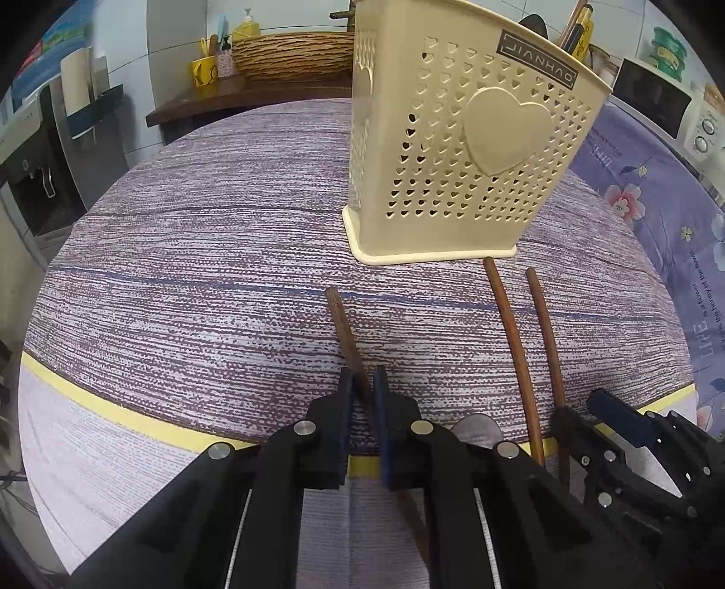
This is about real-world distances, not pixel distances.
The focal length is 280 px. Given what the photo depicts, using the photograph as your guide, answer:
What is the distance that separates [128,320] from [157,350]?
0.038 m

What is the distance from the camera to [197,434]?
4.17 inches

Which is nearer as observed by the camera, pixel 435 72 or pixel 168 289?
pixel 435 72

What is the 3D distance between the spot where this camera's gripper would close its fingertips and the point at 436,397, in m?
0.039

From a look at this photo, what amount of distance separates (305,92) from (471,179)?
0.580 metres

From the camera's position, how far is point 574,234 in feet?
0.780

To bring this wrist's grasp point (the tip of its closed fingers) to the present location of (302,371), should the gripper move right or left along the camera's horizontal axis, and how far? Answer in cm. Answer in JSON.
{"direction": "left", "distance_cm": 3.0}

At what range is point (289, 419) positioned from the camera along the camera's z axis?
0.118 metres

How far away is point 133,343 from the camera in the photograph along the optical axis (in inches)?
4.91

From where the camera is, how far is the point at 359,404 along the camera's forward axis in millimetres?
126

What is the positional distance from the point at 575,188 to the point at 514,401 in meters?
0.387

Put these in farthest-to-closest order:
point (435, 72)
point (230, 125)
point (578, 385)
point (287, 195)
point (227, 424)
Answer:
point (230, 125)
point (287, 195)
point (578, 385)
point (227, 424)
point (435, 72)

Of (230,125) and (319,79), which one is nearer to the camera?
(230,125)

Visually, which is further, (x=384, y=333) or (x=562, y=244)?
(x=562, y=244)

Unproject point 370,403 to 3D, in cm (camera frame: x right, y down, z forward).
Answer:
(0.4, 4.7, 12.6)

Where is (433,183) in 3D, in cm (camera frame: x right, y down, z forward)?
(3.7, -6.3, 13.1)

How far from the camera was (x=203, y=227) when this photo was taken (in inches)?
7.19

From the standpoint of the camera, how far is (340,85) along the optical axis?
49.7 cm

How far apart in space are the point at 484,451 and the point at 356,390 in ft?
0.233

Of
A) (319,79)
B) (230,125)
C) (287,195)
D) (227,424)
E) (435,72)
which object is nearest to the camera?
(435,72)

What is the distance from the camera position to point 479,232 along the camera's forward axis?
0.170 m

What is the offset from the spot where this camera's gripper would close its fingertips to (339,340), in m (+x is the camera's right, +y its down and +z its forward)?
(-0.012, -0.016, 0.012)

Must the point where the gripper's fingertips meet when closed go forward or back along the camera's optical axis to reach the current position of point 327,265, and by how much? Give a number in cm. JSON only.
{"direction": "forward", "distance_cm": 4.1}

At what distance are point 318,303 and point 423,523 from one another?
12.8 centimetres

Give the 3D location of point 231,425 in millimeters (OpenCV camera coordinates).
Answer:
(-62, 57, 112)

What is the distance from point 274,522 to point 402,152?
0.140m

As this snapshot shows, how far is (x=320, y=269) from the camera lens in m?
0.169
